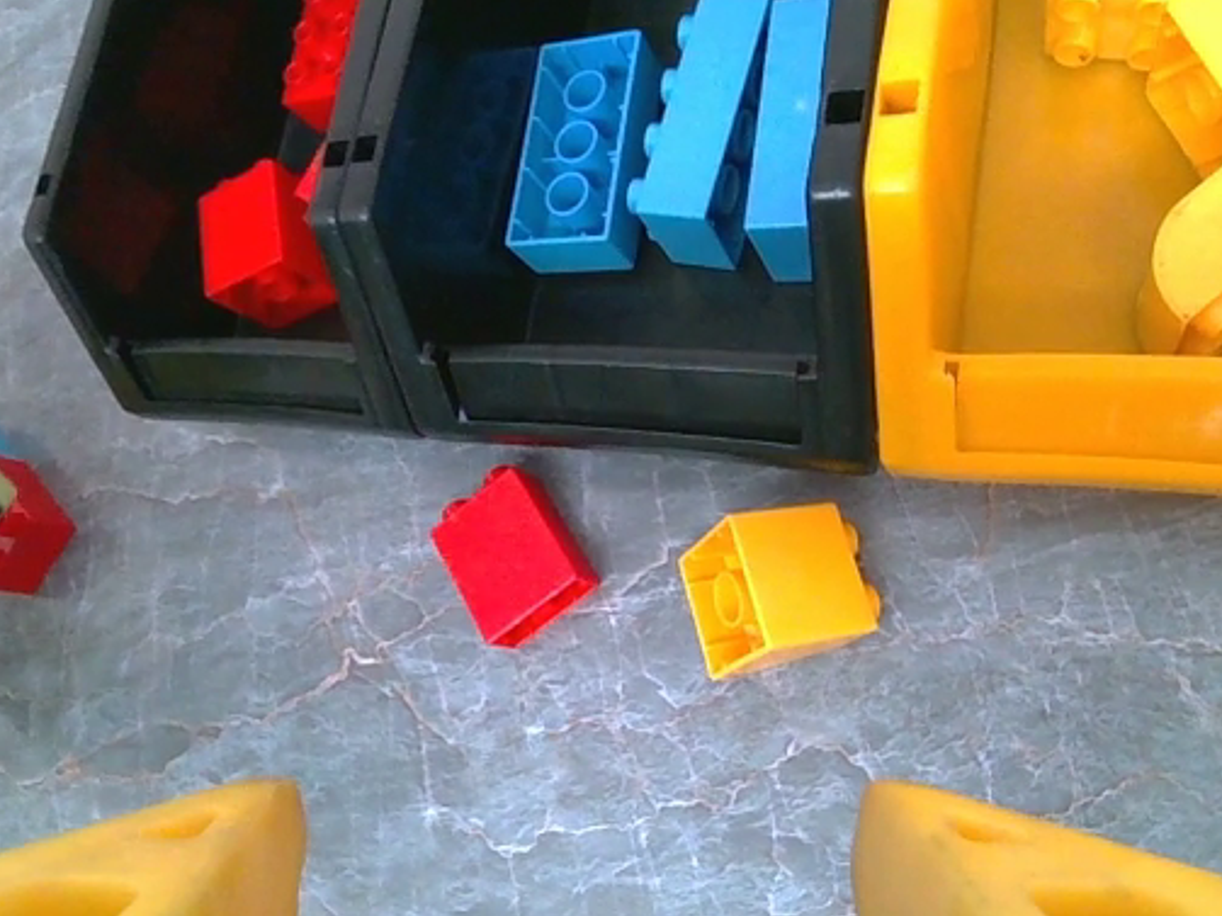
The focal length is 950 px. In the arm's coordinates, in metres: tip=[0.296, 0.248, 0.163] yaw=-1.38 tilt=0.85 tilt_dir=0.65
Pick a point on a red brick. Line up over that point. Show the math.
Red brick: pixel (513, 555)
Spot straight below the gripper: (868, 782)
Offset right in the picture ≈ -0.085 m
Offset up in the picture ≈ 0.058 m
Picture right, in the arm's axes = (cos(yaw), sin(yaw)) = (cos(-1.38), sin(-1.38)) = (0.190, -0.982)
Picture up, in the arm's axes = (-sin(yaw), cos(yaw)) = (0.982, 0.190)
Move = offset right * picture right + offset up * picture up = -0.085 * (0.190, -0.982) + 0.058 * (0.982, 0.190) = (0.041, 0.094) m
Target = tip + move = (0.296, 0.248) + (0.041, 0.094) = (0.337, 0.342) m
Distance to move = sqrt(0.041^2 + 0.094^2) = 0.103 m
Already lined up (within 0.02 m)? 0.103 >= 0.02, so no
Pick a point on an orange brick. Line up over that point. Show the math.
Orange brick: pixel (776, 589)
Spot straight below the gripper: (868, 782)
Offset right in the picture ≈ -0.011 m
Offset up in the picture ≈ 0.042 m
Picture right, in the arm's axes = (cos(yaw), sin(yaw)) = (cos(-1.38), sin(-1.38)) = (0.190, -0.982)
Picture up, in the arm's axes = (-sin(yaw), cos(yaw)) = (0.982, 0.190)
Move = offset right * picture right + offset up * picture up = -0.011 * (0.190, -0.982) + 0.042 * (0.982, 0.190) = (0.039, 0.019) m
Target = tip + move = (0.296, 0.248) + (0.039, 0.019) = (0.335, 0.267) m
Distance to move = sqrt(0.039^2 + 0.019^2) = 0.043 m
Already lined up (within 0.02 m)? 0.043 >= 0.02, so no
